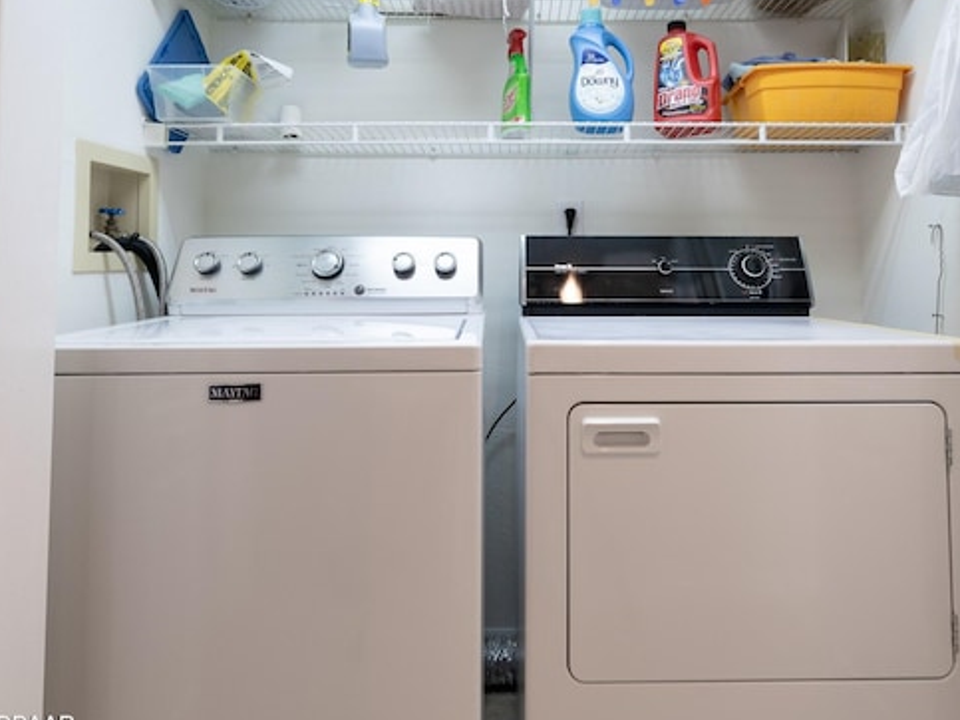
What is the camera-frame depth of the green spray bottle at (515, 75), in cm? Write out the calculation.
Edges: (516, 27), (516, 137)
Real span across the line of sight ≈ 29.6 cm
Span in pixels = 137 - 27 = 110 px
Focal length ≈ 630 px
Distance from the camera = focal length * real span / span in pixels = 630 * 29.6 / 110 = 169.5 cm
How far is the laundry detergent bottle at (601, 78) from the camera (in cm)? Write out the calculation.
Edges: (598, 6), (598, 134)
Real span across the line of sight ≈ 33.1 cm
Span in pixels = 134 - 6 = 128 px
Distance from the camera = focal length * real span / span in pixels = 630 * 33.1 / 128 = 162.9 cm
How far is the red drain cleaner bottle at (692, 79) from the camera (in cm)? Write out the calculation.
Edges: (682, 21), (682, 138)
Real span across the line of sight ≈ 30.8 cm
Span in pixels = 138 - 21 = 117 px
Distance from the camera = focal length * real span / span in pixels = 630 * 30.8 / 117 = 165.8 cm
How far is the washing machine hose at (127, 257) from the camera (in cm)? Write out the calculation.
Edges: (92, 230), (150, 317)
Real span across the line of sight ≈ 25.3 cm
Span in pixels = sqrt((150 - 92)^2 + (317 - 230)^2) = 105 px
Distance from the camera = focal length * real span / span in pixels = 630 * 25.3 / 105 = 151.8 cm
